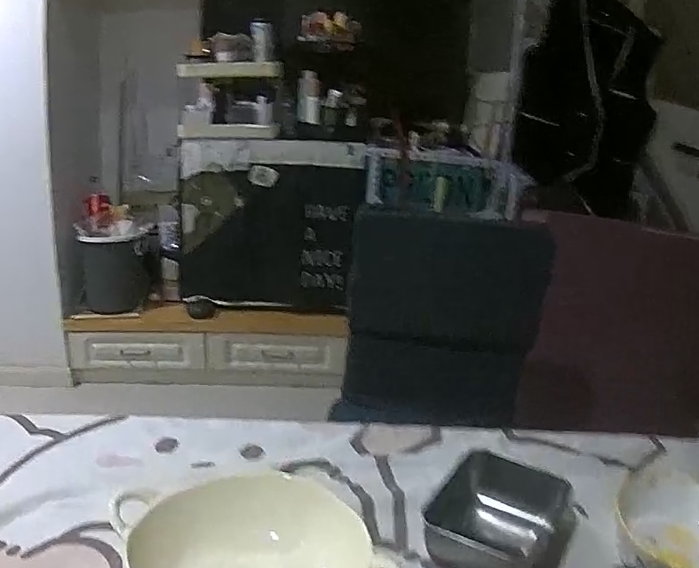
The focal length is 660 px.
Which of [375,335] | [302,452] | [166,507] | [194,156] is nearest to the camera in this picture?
[166,507]

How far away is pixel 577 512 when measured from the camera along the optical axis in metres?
0.585

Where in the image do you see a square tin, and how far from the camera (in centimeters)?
(500, 515), 57.7 centimeters

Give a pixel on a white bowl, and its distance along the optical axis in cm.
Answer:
(687, 532), 55.9 cm

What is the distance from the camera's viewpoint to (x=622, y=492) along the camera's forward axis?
1.859 feet

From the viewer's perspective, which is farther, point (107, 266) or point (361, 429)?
point (107, 266)

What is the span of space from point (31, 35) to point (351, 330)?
143.1 centimetres

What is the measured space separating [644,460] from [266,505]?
0.440 metres

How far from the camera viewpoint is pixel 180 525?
1.589 ft

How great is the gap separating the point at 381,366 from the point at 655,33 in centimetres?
149.8

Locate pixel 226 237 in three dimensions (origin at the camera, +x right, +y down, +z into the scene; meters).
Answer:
(-0.408, -0.165, 2.222)

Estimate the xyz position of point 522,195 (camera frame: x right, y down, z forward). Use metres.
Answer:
(0.550, -0.301, 2.087)

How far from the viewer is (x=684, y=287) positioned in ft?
6.756

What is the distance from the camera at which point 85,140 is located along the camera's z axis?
227.3 centimetres

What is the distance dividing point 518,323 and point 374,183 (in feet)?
3.087

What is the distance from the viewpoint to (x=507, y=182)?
2102 mm

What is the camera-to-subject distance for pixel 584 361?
6.738ft

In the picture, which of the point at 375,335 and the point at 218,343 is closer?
the point at 375,335

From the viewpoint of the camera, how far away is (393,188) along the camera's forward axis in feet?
6.981
